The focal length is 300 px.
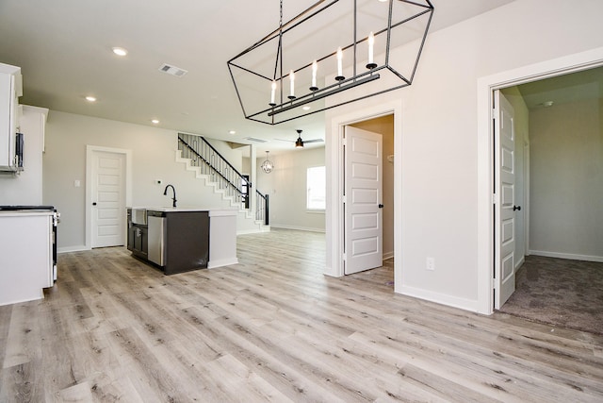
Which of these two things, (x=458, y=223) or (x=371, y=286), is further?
(x=371, y=286)

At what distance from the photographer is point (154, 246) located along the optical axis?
439 centimetres

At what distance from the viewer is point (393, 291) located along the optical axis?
3318 millimetres

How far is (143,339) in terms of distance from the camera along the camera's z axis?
2.19 meters

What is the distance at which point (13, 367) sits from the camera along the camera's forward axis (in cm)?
181

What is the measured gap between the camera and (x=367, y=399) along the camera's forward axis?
1518 millimetres

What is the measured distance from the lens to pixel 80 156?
596 centimetres

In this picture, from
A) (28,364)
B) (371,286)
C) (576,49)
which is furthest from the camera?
(371,286)

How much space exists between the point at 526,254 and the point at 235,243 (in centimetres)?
531

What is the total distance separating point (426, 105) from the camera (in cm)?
306

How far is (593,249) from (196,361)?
6.40 meters

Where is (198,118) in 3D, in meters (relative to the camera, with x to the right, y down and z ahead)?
(-2.20, -1.77, 6.30)

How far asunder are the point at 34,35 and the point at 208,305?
3322 mm

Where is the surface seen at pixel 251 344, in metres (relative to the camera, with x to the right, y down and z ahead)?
(-0.36, 1.02, 2.10)

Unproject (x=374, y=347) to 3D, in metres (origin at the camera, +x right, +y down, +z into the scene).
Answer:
(0.51, 1.02, 2.06)

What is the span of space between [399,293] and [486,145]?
1718 millimetres

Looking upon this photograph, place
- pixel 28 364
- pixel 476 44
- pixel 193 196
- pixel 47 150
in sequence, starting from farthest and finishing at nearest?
pixel 193 196 > pixel 47 150 > pixel 476 44 > pixel 28 364

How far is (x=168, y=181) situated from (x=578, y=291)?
25.0 ft

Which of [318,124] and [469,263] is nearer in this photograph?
[469,263]

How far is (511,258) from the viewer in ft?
10.5

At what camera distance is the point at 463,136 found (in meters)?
2.81

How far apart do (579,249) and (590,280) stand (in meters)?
1.77
